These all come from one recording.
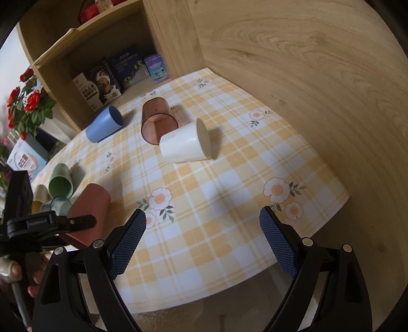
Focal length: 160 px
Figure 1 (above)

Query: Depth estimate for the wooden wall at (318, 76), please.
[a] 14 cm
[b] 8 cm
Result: a
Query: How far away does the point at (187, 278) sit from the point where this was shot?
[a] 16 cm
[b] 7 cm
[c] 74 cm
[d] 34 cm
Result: a
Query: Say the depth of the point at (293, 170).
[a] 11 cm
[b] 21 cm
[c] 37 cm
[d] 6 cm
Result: b
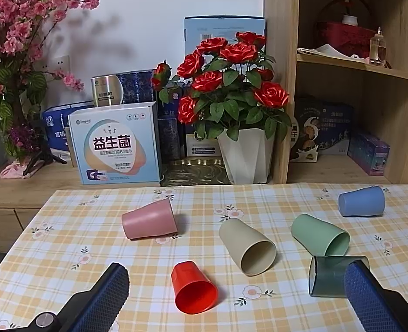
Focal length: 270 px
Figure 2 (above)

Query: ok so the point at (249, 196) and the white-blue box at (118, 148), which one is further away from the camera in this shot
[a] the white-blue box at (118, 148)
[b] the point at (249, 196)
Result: a
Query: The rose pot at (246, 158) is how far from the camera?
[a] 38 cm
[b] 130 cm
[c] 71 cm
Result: c
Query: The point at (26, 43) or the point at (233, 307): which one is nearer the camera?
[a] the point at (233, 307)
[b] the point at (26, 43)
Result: a
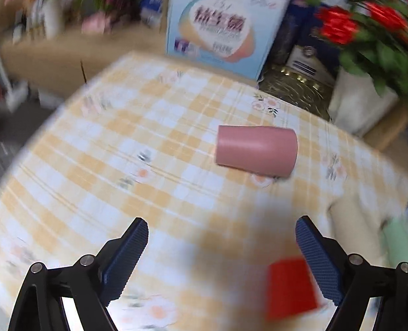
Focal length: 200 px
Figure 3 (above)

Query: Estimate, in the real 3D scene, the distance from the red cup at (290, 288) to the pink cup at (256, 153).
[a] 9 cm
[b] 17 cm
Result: b
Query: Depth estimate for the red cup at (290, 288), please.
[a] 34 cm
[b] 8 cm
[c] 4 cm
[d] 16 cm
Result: d
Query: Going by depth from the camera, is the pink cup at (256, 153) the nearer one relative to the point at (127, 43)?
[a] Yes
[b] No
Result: a
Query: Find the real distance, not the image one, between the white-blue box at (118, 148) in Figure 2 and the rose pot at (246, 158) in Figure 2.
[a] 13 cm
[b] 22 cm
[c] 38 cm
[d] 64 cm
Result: c
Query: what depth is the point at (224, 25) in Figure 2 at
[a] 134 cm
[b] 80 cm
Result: b
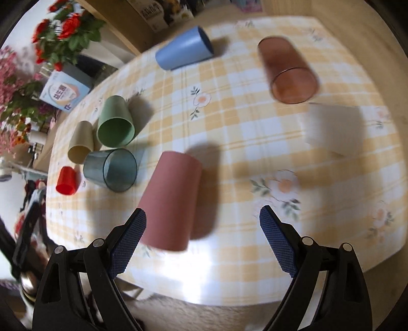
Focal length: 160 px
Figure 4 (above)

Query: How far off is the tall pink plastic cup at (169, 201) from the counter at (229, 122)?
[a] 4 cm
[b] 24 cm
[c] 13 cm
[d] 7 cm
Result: c
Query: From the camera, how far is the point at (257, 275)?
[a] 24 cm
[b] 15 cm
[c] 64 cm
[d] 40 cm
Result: b
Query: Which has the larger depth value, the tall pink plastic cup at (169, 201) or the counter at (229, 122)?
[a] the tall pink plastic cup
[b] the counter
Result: b
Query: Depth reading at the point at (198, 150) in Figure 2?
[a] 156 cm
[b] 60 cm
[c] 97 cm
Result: c
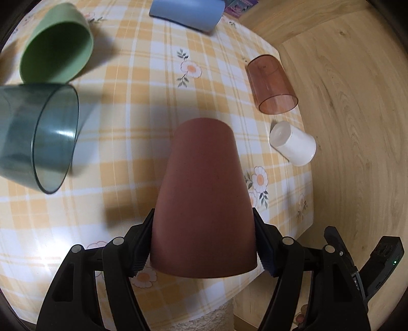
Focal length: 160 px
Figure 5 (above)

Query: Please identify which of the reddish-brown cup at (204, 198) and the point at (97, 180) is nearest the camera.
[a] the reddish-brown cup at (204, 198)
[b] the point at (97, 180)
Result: a
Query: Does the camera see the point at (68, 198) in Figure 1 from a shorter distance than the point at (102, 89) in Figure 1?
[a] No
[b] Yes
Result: b
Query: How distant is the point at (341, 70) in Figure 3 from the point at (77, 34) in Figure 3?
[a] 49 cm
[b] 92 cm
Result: b
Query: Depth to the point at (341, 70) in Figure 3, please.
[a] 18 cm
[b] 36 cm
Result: b
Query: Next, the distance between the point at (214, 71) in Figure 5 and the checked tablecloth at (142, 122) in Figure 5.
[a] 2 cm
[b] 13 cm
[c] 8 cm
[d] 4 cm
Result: b
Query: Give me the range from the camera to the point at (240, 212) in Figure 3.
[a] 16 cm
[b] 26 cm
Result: b
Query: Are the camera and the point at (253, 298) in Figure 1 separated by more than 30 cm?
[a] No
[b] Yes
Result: a
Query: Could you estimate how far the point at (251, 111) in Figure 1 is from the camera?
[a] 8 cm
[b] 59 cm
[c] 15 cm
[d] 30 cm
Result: d
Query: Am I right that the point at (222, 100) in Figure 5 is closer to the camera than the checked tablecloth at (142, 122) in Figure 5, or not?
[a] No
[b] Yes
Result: a
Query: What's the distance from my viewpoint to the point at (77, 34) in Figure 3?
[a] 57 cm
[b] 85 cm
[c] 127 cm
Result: a
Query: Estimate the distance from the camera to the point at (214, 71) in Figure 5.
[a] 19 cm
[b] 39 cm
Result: a
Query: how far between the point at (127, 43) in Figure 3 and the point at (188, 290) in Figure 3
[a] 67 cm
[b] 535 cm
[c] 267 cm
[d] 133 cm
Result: a
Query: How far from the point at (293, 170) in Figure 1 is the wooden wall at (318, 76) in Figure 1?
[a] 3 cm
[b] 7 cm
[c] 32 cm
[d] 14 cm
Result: d
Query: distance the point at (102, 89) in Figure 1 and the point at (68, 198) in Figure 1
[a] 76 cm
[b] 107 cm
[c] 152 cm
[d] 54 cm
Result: d
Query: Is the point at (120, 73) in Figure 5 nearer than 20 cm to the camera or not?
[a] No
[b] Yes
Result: b
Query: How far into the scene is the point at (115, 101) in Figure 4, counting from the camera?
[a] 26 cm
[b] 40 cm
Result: a
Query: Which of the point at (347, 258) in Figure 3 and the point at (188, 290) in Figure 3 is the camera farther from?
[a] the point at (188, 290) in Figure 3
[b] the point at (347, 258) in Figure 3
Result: a
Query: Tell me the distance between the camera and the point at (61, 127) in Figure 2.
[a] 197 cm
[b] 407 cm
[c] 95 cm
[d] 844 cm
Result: c
